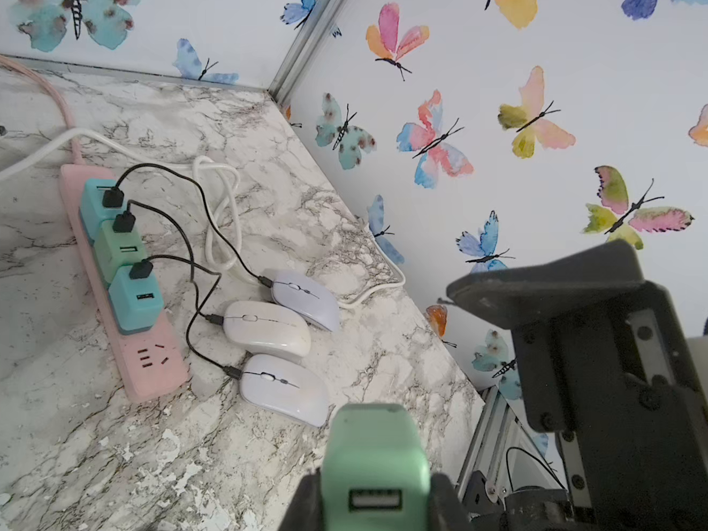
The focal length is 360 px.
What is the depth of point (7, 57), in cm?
40.2
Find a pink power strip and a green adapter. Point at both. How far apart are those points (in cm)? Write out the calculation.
Pink power strip: pixel (147, 353), depth ≈ 31.6 cm
Green adapter: pixel (376, 473), depth ≈ 7.4 cm
Offset across the image ≈ 19.4 cm
Depth offset = 31.6 − 7.4 = 24.2 cm
Straight-line distance = √(offset across the image² + depth offset²) = √(19.4² + 24.2²) = 31.0 cm
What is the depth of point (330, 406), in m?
0.452
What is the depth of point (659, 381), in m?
0.127
